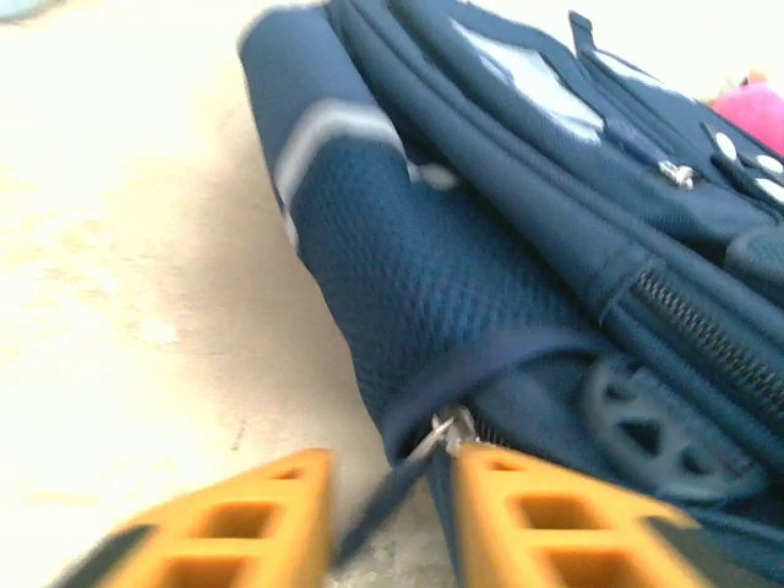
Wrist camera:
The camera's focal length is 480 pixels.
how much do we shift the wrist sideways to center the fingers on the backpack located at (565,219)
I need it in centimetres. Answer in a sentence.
The lateral offset of the backpack from the gripper fingertips is 4.0cm right.
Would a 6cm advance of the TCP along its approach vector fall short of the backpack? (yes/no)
no
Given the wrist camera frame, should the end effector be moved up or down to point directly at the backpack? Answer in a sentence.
In the wrist camera image, pointing straight at the backpack requires the gripper to move up.
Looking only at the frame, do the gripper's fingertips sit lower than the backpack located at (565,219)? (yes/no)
Yes.
